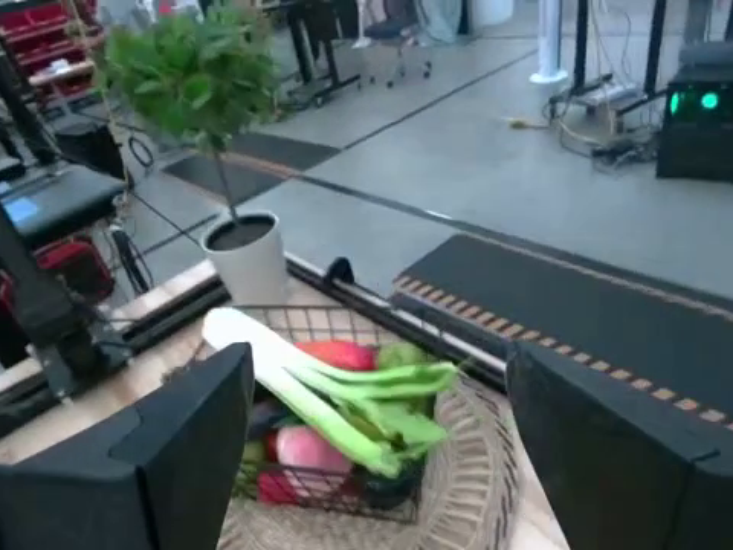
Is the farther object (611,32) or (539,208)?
(611,32)

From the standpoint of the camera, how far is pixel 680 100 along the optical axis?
2.465 metres

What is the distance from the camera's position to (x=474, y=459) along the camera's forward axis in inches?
21.69

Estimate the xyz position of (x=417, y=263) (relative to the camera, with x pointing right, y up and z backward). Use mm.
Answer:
(241, 55, -2430)

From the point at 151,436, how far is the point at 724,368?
1950mm

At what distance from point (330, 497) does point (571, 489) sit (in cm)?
46.5

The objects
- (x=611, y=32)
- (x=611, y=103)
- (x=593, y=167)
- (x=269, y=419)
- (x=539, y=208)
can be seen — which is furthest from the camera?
(x=611, y=32)

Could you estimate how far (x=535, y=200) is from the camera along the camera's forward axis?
8.917 feet

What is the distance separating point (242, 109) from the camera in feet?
2.236

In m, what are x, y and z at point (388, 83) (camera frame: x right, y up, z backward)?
(0.211, 1.900, -4.968)

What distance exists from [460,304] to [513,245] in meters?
0.515

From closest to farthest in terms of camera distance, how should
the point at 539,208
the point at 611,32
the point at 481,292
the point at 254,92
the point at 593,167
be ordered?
the point at 254,92, the point at 481,292, the point at 539,208, the point at 593,167, the point at 611,32

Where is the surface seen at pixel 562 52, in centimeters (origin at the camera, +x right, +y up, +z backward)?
(162.4, 184.8, -424.6)

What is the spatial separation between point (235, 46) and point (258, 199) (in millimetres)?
2840

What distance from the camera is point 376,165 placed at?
3.488m

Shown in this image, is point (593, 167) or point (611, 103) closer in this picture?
point (593, 167)

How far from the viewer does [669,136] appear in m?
2.584

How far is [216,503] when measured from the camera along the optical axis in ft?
0.274

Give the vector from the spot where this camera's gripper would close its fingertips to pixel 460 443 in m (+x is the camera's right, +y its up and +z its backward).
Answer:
(0.103, -0.172, -0.461)

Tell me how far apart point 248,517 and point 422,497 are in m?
0.191

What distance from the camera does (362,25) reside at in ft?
16.797

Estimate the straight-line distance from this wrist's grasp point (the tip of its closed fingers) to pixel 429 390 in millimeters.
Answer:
356

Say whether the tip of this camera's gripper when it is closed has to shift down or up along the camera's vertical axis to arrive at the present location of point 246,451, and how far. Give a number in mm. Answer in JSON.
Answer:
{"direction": "down", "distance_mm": 165}

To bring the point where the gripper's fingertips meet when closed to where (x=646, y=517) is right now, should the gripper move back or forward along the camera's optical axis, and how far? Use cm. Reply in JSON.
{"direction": "back", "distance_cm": 4.3}

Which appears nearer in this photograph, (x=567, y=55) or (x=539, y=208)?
(x=539, y=208)

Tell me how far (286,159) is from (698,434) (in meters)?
4.008

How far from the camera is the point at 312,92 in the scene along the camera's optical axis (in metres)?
5.012
